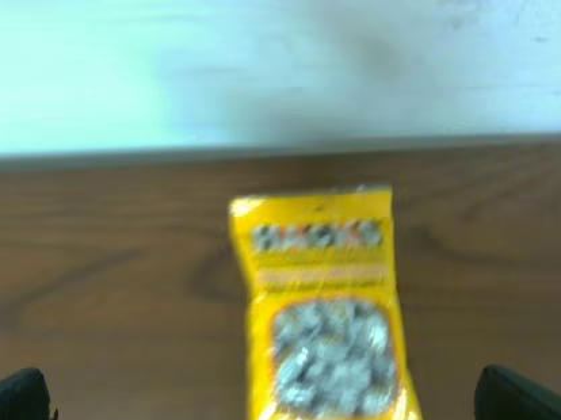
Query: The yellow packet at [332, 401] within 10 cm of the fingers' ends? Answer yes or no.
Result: no
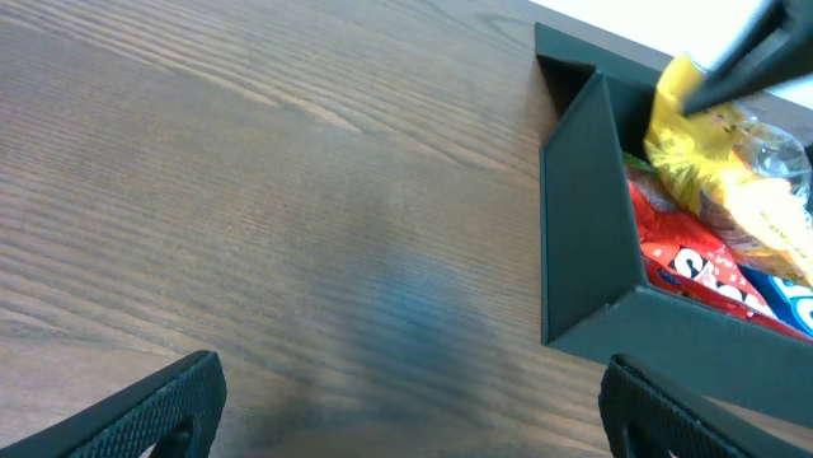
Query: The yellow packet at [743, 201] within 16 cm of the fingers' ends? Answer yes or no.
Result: no
